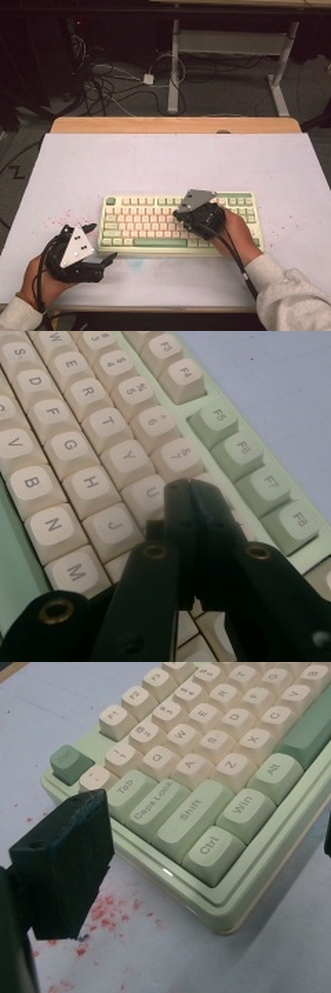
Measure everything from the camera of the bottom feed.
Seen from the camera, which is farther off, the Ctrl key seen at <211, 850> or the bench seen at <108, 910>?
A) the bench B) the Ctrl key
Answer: A
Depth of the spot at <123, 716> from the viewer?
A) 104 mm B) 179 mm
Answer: B
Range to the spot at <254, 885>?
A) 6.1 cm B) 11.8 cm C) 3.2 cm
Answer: B
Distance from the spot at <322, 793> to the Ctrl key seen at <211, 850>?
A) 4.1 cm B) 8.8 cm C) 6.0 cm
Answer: C
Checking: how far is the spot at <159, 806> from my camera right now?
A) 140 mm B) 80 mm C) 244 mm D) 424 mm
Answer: A
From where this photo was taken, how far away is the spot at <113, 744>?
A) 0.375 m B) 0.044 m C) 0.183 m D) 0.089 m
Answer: C
